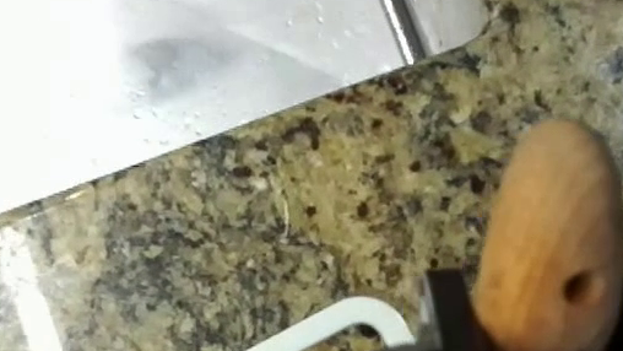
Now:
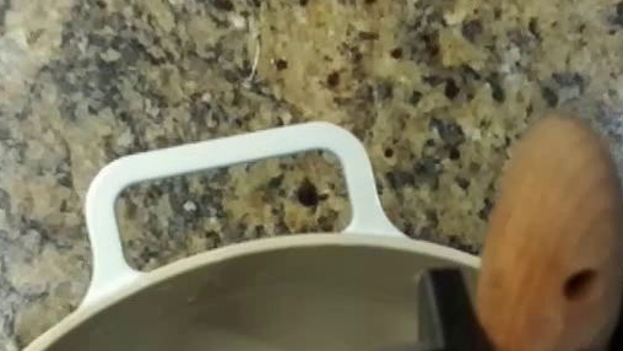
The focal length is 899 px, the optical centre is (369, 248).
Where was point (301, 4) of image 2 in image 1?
[313, 148]
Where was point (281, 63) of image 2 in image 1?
[310, 209]
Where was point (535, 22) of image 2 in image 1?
[539, 95]
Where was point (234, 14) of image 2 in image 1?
[255, 177]
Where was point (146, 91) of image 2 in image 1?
[194, 274]
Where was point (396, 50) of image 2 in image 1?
[414, 164]
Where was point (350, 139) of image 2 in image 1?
[385, 305]
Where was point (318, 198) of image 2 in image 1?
hidden
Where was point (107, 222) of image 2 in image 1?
out of view
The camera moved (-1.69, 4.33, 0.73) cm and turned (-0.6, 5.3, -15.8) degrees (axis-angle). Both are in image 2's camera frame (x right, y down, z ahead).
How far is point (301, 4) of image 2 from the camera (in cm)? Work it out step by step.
In image 1: (313, 148)
Lens distortion: small
Without the rotation = (313, 148) rotated by (0.6, -5.3, 15.8) degrees = (261, 115)
Shift in y = 115 - 4 = 111 px
Pixels from centre = 115 - 248 = -133 px
Depth = (focal length · move down - pixels from centre · move ahead) / shift = (899 · 4.33 - (-133) · 0.73) / 111 = (3892.67 - (-97.09)) / 111 = 3989.76 / 111 = 35.9 cm
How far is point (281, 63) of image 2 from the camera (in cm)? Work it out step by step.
In image 1: (310, 209)
Lens distortion: small
Without the rotation = (310, 209) rotated by (0.6, -5.3, 15.8) degrees = (241, 173)
Shift in y = 173 - 63 = 110 px
Pixels from centre = 173 - 248 = -75 px
Depth = (focal length · move down - pixels from centre · move ahead) / shift = (899 · 4.33 - (-75) · 0.73) / 110 = (3892.67 - (-54.75)) / 110 = 3947.42 / 110 = 35.9 cm
